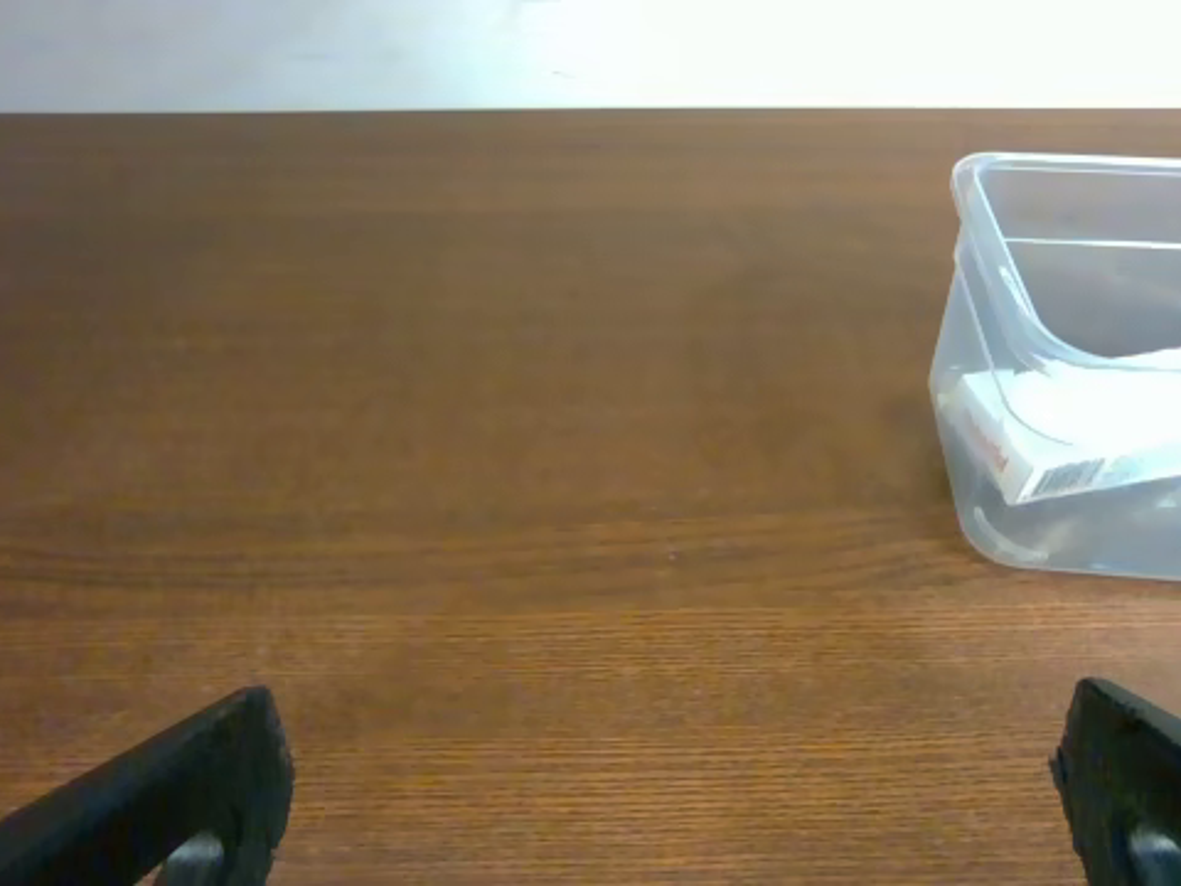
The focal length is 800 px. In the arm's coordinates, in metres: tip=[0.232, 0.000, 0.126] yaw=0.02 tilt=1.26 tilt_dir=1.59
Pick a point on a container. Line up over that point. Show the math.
Container: pixel (1130, 257)
Going straight down, the gripper lands: below the image
Gap right in the image ≈ 0.187 m
Gap up in the image ≈ 0.246 m
Image right, in the arm's axes = (cos(yaw), sin(yaw)) = (cos(0.02), sin(0.02)) = (1.000, 0.020)
Image up, in the arm's axes = (-sin(yaw), cos(yaw)) = (-0.020, 1.000)
Move = gap right × image right + gap up × image up = 0.187 × (1.000, 0.020) + 0.246 × (-0.020, 1.000) = (0.182, 0.250) m
Target = tip + move = (0.232, 0.000) + (0.182, 0.250) = (0.414, 0.250) m
Distance to move = √(0.182² + 0.250²) = 0.309 m
Lined up to begin with (within 0.02 m)? 0.309 ≥ 0.02, so no
